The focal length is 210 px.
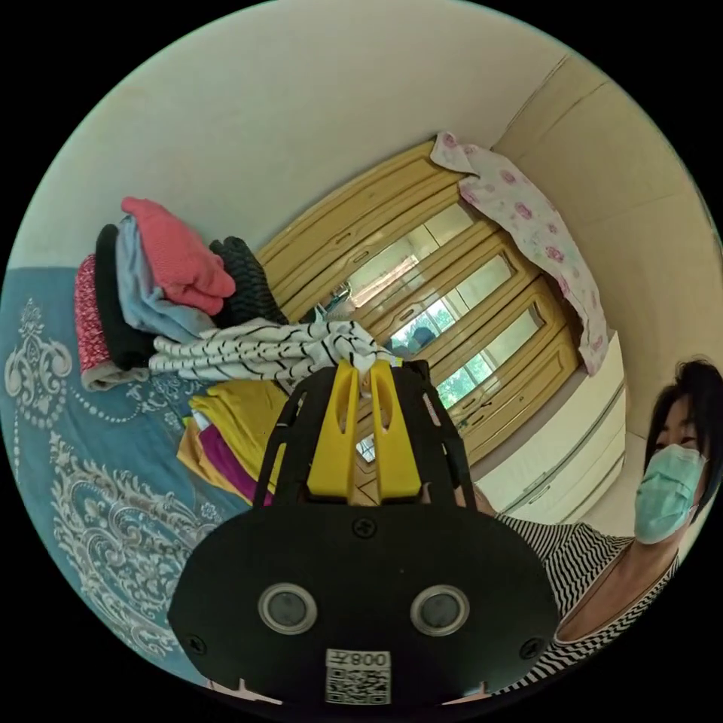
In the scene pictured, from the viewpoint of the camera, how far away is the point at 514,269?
1.177 m

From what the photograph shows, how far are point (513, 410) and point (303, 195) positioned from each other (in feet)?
6.528

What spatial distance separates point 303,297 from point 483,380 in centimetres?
128.9

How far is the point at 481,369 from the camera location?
1.332 m

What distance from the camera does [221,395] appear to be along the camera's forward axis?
1.647 ft

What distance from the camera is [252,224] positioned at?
3.062 feet

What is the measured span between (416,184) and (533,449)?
6.730 ft

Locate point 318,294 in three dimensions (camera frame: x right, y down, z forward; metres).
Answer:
(-0.267, -0.438, 1.189)

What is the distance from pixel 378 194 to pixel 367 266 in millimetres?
507

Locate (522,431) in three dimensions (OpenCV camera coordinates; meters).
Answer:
(1.182, 0.473, 1.286)

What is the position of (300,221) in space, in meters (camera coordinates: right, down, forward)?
(-0.389, -0.889, 1.074)

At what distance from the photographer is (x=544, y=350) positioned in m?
1.216

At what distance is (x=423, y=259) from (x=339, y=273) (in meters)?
0.535

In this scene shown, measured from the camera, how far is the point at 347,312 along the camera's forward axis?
1.268 m

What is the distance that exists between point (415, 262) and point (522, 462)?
5.343ft

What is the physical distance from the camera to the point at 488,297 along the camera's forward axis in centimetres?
123.5

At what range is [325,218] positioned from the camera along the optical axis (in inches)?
43.81

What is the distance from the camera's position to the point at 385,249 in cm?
120.0
